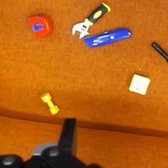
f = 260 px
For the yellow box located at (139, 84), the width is 0.057 m.
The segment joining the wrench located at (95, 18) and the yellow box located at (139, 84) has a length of 0.239 m.
